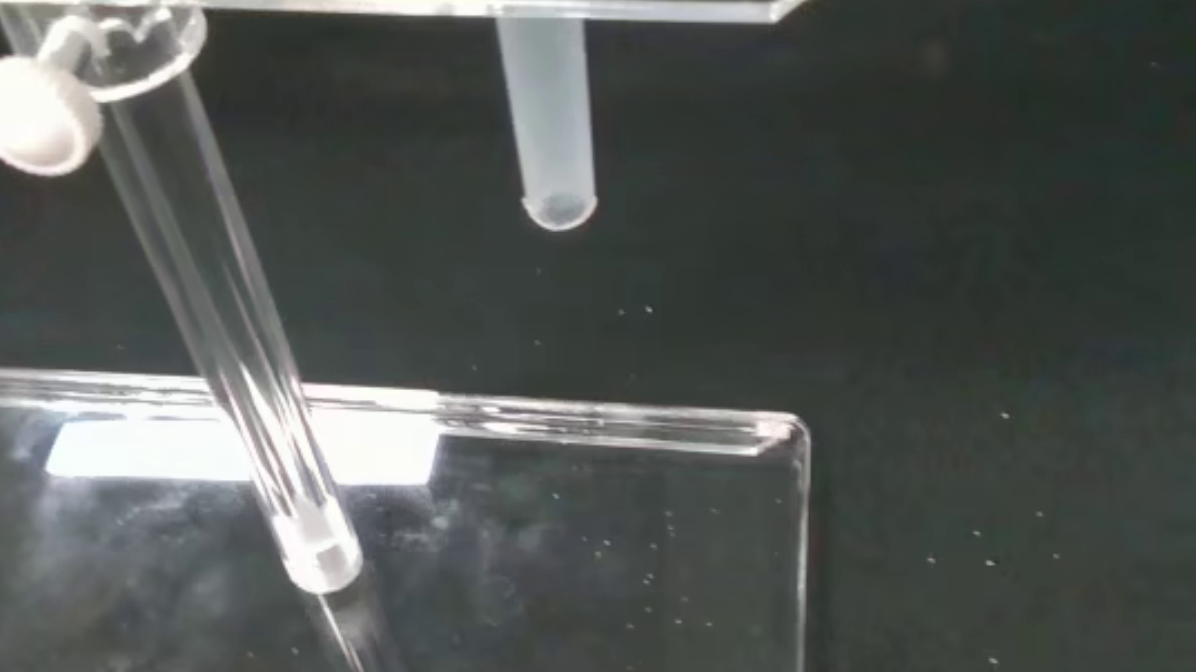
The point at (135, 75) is 142 millimeters above the work surface.
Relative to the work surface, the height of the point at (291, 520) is 30 millimeters.
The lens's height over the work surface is 243 millimeters.
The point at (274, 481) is 43 millimeters above the work surface.
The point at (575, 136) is 124 millimeters above the work surface.
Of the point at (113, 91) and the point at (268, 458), the point at (113, 91) is higher.
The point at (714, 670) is 0 millimeters above the work surface.
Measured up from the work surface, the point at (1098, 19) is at 0 millimeters.
